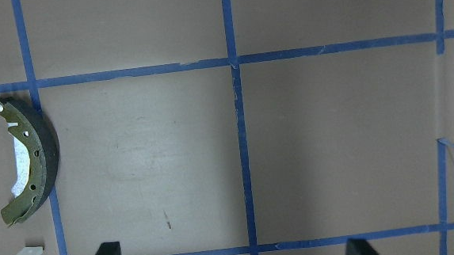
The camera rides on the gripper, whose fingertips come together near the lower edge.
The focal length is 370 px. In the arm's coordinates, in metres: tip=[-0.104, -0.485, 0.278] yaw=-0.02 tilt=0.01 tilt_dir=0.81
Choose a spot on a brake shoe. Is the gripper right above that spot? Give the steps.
Brake shoe: pixel (34, 162)
Where the gripper would land: (213, 138)
Error right in the image ≈ -0.212 m
Error up in the image ≈ -0.022 m
Image right, in the arm's axes = (cos(yaw), sin(yaw)) = (cos(-0.02), sin(-0.02)) = (1.000, -0.020)
Image up, in the arm's axes = (-sin(yaw), cos(yaw)) = (0.020, 1.000)
Move = error right × image right + error up × image up = -0.212 × (1.000, -0.020) + (-0.022) × (0.020, 1.000) = (-0.212, -0.018) m
New position = tip + move = (-0.104, -0.485) + (-0.212, -0.018) = (-0.316, -0.503) m
Length of the move = √((-0.212)² + (-0.018)²) = 0.213 m
Lined up (within 0.02 m)? 0.213 ≥ 0.02, so no
